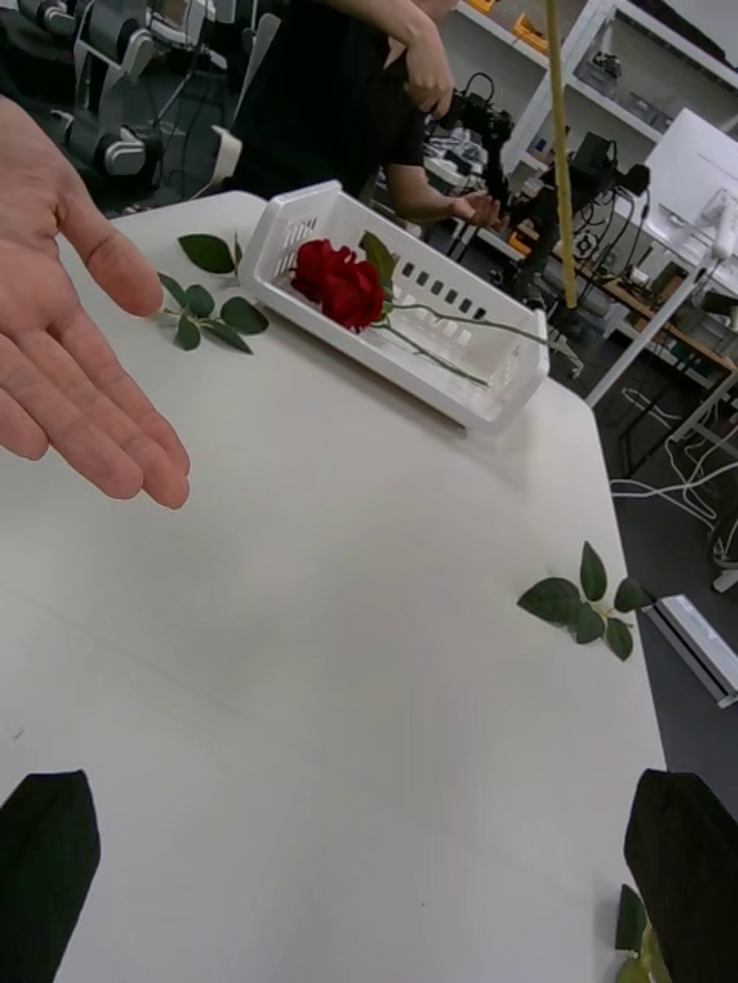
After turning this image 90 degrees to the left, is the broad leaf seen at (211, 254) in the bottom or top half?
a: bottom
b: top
a
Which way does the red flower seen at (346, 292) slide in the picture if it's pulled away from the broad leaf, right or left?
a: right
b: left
a
